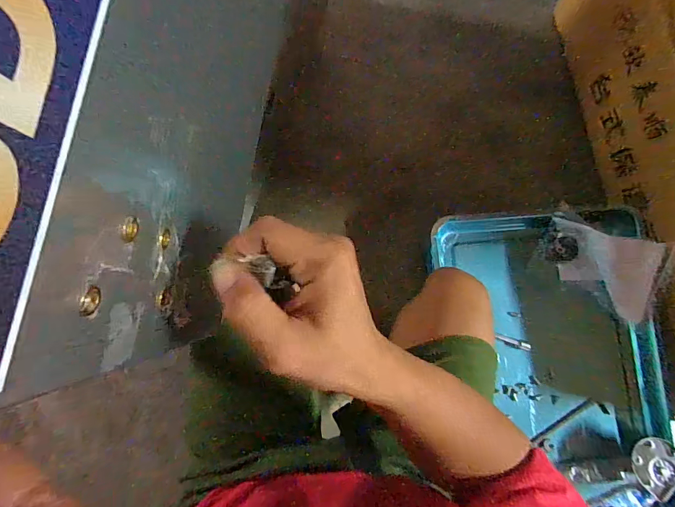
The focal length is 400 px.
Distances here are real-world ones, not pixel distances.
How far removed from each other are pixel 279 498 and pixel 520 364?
0.483 m

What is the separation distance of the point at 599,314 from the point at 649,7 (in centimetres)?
51.8

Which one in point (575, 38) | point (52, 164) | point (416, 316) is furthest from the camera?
point (575, 38)

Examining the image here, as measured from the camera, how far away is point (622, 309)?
72.1 cm

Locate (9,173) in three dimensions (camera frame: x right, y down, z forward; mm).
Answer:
(-92, -23, 112)

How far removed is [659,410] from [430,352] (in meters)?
0.442

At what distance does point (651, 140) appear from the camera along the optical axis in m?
0.668

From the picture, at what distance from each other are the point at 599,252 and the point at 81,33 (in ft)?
2.622

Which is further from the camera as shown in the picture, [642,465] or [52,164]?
[642,465]

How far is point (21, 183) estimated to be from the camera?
0.382ft

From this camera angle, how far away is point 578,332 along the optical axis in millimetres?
754

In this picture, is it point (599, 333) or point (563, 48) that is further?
point (563, 48)

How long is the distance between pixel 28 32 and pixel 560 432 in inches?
33.89

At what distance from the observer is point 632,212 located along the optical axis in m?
0.728

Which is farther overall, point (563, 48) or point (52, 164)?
point (563, 48)

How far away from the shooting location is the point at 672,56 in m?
0.596

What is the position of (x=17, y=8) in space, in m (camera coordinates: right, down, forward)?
(-0.084, -0.065, 0.104)

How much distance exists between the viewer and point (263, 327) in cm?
20.3

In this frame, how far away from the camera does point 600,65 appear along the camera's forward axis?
2.438 ft

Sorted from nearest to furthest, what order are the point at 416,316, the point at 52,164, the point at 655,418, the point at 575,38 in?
the point at 52,164 < the point at 416,316 < the point at 655,418 < the point at 575,38

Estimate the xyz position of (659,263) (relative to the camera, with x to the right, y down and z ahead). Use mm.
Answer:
(550, 16, 669)

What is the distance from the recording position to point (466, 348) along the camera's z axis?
0.579 meters

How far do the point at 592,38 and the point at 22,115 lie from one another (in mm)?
946
